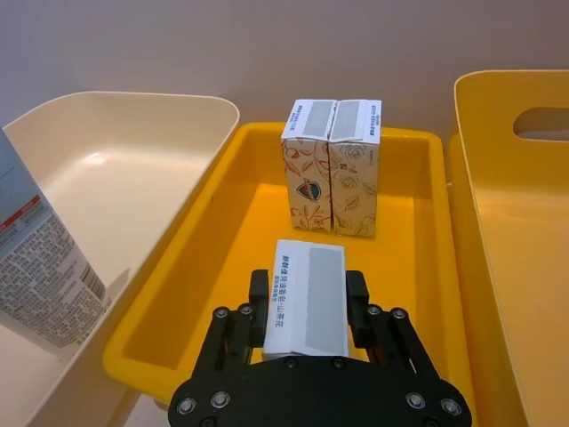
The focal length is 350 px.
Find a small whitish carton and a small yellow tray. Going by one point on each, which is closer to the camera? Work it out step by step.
Small whitish carton: at (308, 302), depth ≈ 15.2 cm
Small yellow tray: at (191, 277), depth ≈ 24.6 cm
Depths: 15.2 < 24.6
Closer: small whitish carton
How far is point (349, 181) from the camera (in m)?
0.26
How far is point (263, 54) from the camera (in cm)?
32.3
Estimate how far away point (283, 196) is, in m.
0.36
